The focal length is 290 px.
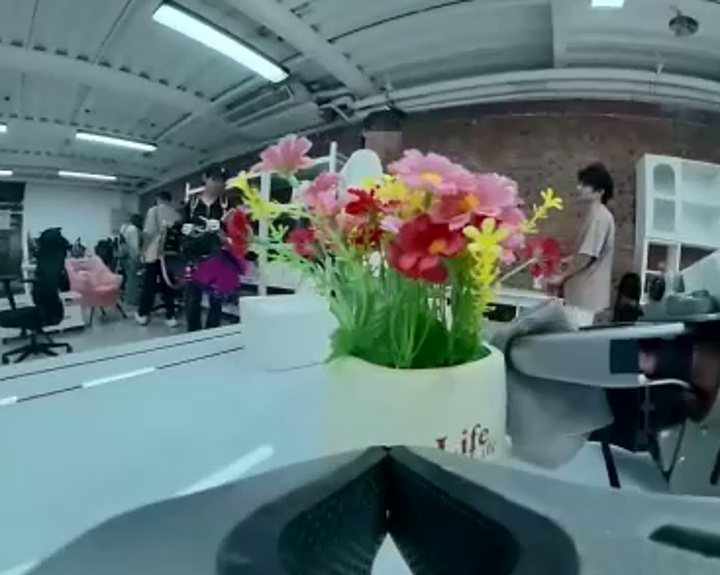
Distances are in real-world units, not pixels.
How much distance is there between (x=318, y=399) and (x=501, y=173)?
2951mm

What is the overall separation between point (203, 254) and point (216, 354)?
2.317 m

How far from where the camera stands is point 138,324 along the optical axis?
3419 mm

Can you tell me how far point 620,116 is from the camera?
6.331 feet

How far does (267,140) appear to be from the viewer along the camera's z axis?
414.9 centimetres

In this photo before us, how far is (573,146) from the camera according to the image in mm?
2201

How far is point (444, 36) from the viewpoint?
215.3 cm

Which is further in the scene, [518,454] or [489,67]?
[489,67]

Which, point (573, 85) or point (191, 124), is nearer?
point (573, 85)

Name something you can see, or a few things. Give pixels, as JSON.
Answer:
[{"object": "flower pot", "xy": [414, 405]}]

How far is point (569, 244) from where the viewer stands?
7.548 feet

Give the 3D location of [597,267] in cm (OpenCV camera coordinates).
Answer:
(167.2, -15.5, 173.4)

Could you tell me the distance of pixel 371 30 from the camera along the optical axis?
85.95 inches

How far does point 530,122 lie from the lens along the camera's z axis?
238.7 centimetres

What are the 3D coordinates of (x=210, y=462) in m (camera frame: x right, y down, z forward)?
(-0.106, 0.120, 0.178)

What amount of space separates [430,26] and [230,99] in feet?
8.614

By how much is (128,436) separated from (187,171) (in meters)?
6.115

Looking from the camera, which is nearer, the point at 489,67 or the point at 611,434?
the point at 611,434
